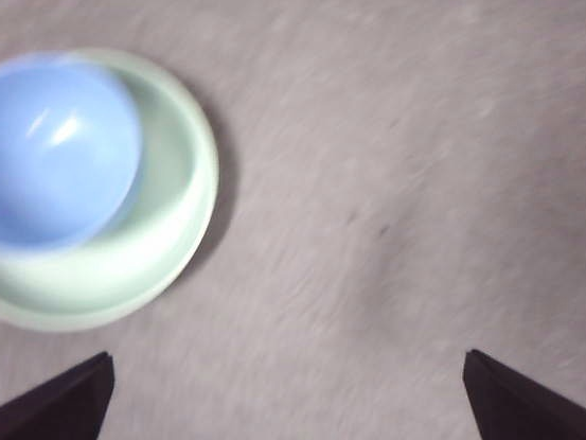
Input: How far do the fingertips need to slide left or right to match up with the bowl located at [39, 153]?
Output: 18.5 cm to the left
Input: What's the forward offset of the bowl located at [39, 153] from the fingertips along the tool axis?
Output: Approximately 25.6 cm
